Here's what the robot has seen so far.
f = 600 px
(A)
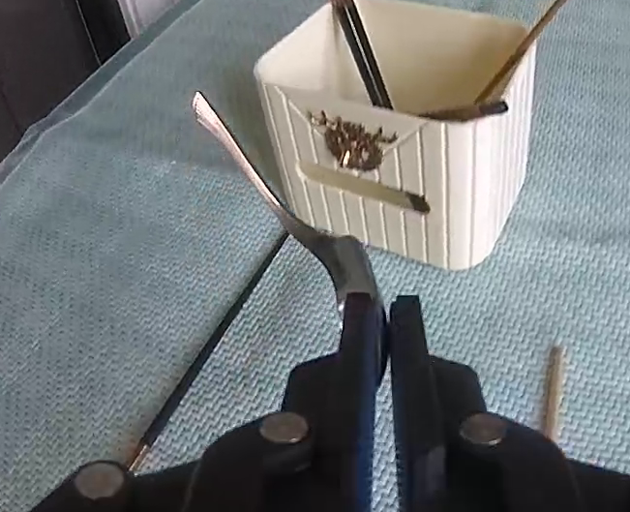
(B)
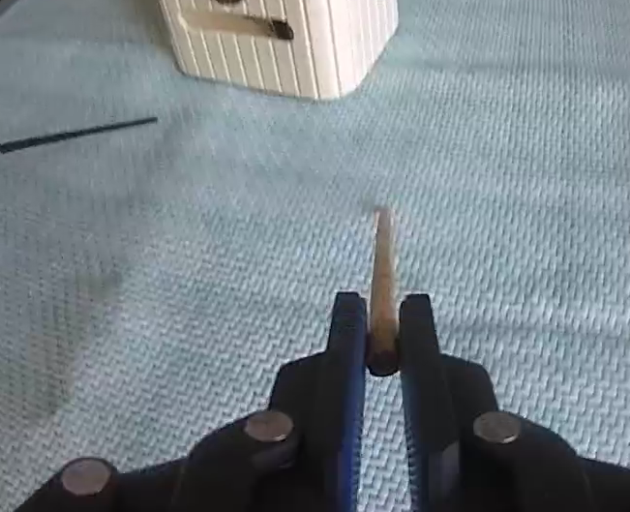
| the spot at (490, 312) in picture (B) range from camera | 303 mm |
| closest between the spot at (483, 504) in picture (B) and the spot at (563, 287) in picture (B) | the spot at (483, 504) in picture (B) |
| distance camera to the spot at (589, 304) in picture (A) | 357 mm |
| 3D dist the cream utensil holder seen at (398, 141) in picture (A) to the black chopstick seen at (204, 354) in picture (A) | 186 mm |
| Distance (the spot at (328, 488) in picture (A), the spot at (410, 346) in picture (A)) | 36 mm |
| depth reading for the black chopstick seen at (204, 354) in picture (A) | 386 mm |
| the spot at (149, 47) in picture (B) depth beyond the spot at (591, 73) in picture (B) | 101 mm |
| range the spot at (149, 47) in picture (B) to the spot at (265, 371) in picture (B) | 330 mm |
